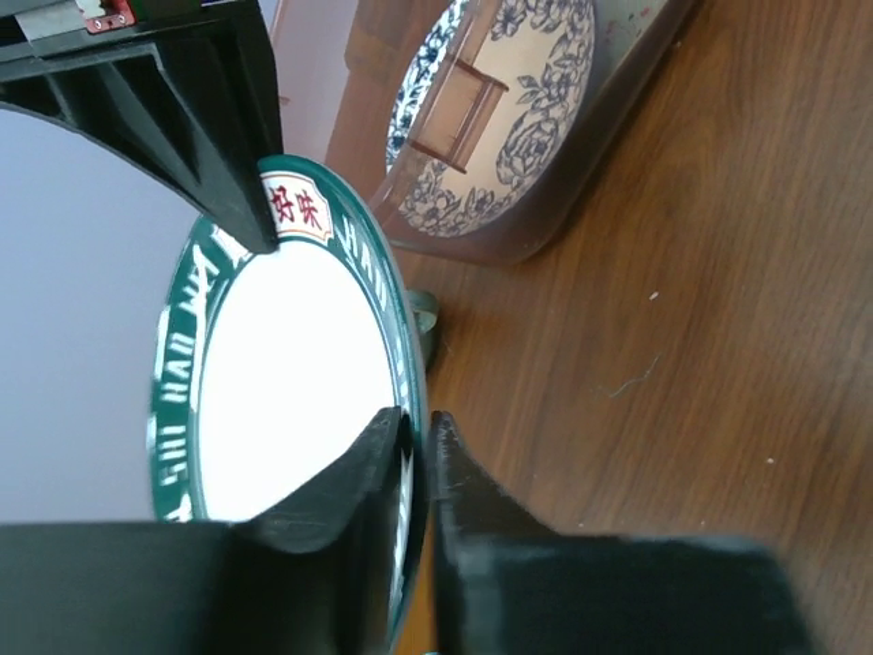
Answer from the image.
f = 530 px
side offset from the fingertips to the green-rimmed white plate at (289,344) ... 5.6 cm to the left
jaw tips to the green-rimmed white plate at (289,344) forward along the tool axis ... 6.2 cm
